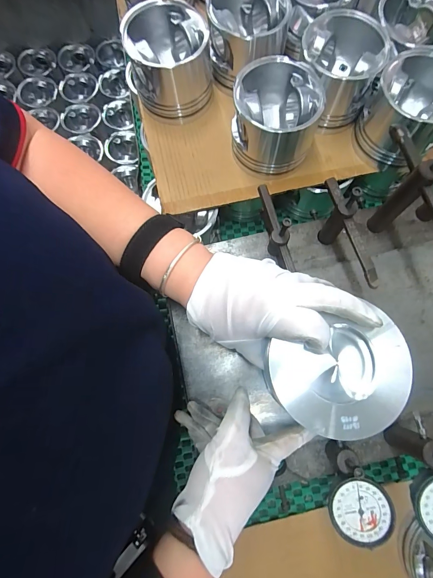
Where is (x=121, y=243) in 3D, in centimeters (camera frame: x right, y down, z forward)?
(-8.2, -4.0, 27.1)

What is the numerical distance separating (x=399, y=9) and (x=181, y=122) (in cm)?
35.6

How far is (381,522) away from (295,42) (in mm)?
620

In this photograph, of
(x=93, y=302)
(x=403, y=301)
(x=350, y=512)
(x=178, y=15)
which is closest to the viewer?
(x=93, y=302)

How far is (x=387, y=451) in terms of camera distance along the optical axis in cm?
32.1

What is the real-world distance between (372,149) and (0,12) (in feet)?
3.837

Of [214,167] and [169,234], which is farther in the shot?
[214,167]

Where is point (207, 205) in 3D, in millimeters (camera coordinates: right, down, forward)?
(-11, -120, 441)

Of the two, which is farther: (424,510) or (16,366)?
(424,510)

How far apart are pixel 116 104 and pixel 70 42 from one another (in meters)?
0.292

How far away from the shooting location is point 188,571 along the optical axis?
0.221 metres

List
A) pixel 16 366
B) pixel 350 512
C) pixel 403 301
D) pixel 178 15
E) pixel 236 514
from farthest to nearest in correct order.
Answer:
pixel 178 15 → pixel 403 301 → pixel 350 512 → pixel 236 514 → pixel 16 366

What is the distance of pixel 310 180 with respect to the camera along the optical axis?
447 millimetres

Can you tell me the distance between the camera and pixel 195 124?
0.479 meters

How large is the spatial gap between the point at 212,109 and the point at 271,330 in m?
0.402

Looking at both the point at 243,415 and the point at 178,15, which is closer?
the point at 243,415

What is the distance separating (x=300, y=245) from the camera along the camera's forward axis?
38.0 centimetres

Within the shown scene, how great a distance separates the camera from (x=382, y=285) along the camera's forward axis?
352 millimetres

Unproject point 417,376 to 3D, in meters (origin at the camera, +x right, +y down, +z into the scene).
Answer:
(0.222, 0.096, 0.327)

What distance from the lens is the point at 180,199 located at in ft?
1.466

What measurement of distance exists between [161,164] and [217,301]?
30.3 centimetres

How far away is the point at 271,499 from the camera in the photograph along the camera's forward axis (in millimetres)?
438

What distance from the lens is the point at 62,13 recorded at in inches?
36.62
